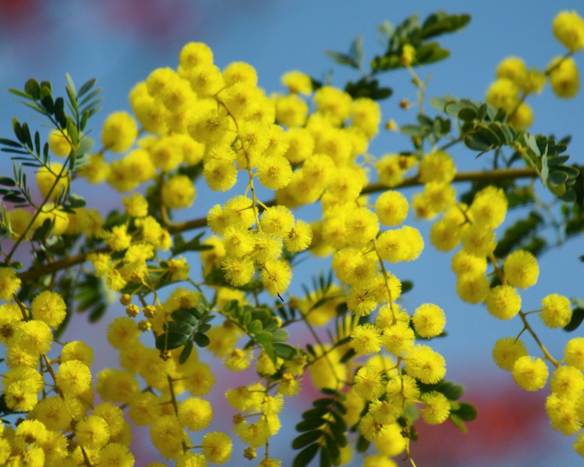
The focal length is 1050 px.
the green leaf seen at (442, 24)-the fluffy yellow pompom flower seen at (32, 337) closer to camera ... the fluffy yellow pompom flower
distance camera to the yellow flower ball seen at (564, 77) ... 288 millimeters
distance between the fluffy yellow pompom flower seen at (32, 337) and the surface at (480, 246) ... 104 millimeters
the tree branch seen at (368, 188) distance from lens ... 277 millimeters
